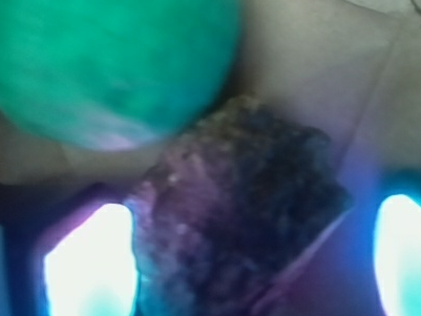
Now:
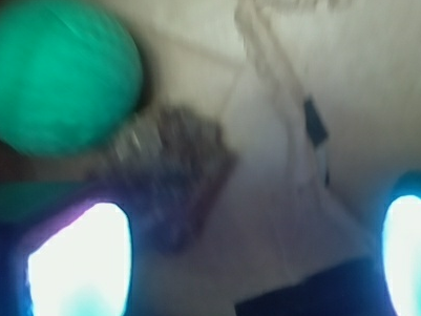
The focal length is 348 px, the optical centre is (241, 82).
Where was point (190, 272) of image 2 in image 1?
out of view
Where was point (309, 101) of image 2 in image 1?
out of view
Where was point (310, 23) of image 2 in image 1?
out of view
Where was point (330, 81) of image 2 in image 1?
out of view
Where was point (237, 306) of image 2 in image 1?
out of view
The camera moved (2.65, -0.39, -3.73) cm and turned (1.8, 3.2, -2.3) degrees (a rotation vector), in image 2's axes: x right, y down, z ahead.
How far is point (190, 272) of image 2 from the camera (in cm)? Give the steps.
Same point in image 1: out of view, so can't triangulate
Depth ~ 10.7 cm
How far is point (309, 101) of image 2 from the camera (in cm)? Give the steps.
Same point in image 1: out of view, so can't triangulate
Depth ~ 10.2 cm
